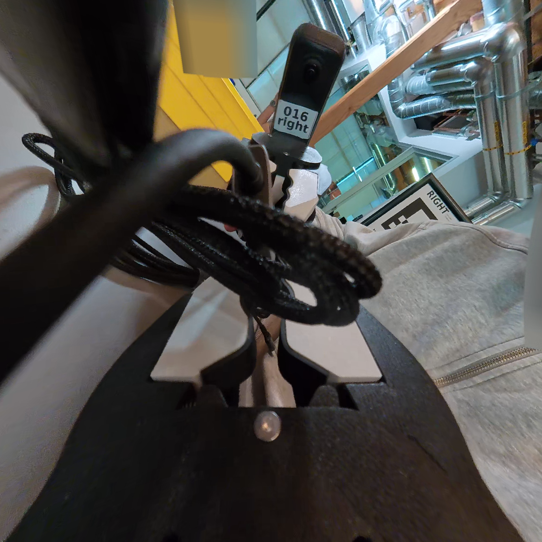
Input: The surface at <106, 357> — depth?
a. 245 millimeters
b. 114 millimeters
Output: b. 114 millimeters
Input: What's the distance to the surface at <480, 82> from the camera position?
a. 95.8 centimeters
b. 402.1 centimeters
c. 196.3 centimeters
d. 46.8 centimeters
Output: c. 196.3 centimeters
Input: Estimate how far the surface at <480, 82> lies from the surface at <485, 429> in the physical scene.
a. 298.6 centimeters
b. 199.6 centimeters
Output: a. 298.6 centimeters
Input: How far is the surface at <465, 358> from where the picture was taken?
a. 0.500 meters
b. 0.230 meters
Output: b. 0.230 meters
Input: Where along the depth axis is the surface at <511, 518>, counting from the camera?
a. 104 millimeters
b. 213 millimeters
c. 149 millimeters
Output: c. 149 millimeters
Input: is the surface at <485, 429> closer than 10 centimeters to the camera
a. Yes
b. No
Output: b. No
